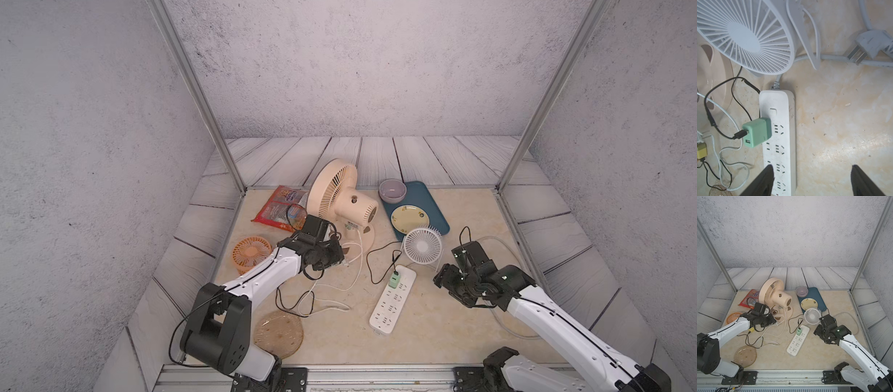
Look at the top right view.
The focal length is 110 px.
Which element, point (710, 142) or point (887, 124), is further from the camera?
point (710, 142)

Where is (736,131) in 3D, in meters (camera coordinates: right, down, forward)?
(-0.164, 0.092, 0.344)

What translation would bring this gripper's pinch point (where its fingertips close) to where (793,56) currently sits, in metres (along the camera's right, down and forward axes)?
(-0.017, -0.103, 0.050)

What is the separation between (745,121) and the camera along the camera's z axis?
0.316m

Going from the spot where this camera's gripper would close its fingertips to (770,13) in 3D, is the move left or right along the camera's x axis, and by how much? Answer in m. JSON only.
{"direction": "left", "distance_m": 0.038}

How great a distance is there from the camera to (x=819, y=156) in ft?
0.709

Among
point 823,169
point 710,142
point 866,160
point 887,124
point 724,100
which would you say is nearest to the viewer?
point 887,124

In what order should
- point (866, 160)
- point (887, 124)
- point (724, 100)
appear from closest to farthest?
point (887, 124) < point (866, 160) < point (724, 100)

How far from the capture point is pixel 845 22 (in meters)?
0.160

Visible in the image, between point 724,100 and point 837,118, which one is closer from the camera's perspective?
point 837,118

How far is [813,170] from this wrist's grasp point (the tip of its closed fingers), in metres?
0.165

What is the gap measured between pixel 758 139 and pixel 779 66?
0.411 feet

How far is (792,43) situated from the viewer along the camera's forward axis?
4.98 inches

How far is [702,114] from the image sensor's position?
0.423 m

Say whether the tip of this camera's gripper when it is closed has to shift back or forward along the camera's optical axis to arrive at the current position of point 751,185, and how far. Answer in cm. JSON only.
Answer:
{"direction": "back", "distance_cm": 1.9}

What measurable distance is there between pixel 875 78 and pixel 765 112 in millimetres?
206

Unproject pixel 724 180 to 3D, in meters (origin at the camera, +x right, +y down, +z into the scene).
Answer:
(-0.233, 0.263, 0.409)

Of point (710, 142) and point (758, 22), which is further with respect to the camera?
point (710, 142)

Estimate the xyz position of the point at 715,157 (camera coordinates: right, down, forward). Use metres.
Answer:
(-0.267, 0.190, 0.419)

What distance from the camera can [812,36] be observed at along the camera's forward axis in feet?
0.622

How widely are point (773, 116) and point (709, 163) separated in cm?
39.1

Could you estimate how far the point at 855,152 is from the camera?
0.582 feet

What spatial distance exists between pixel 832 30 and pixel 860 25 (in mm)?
42

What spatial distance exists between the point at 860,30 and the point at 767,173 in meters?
0.197

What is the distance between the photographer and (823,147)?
20.8cm

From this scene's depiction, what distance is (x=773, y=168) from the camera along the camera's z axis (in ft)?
0.802

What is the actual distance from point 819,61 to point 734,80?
9.01 inches
